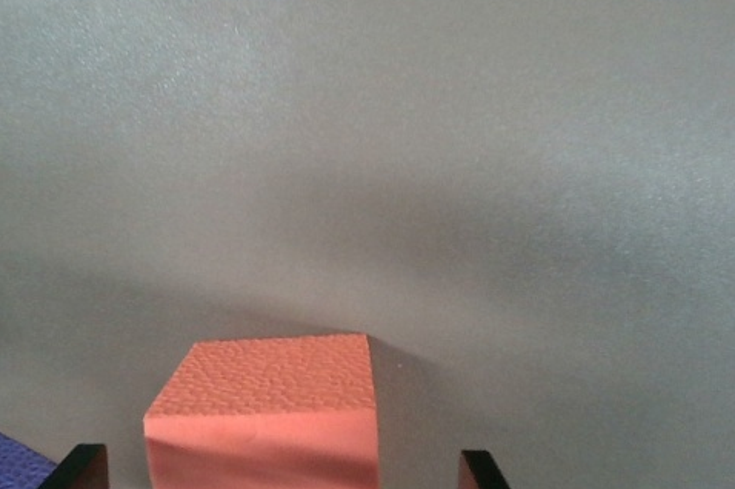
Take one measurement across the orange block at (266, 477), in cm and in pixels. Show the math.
Real span ≈ 5.7 cm
Opposite edges: (151, 482), (379, 474)
Span in the image = √((379 − 151)² + (482 − 474)²) = 228 px
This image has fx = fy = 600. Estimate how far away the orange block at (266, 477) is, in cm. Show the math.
Depth = focal length × real span ÷ span in the image = 600 × 5.7 ÷ 228 = 15.0 cm
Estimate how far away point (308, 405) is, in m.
0.148
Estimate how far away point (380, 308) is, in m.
0.203
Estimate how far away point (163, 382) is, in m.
0.211
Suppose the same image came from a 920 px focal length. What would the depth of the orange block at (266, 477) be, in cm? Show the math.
Depth = focal length × real span ÷ span in the image = 920 × 5.7 ÷ 228 = 23.0 cm
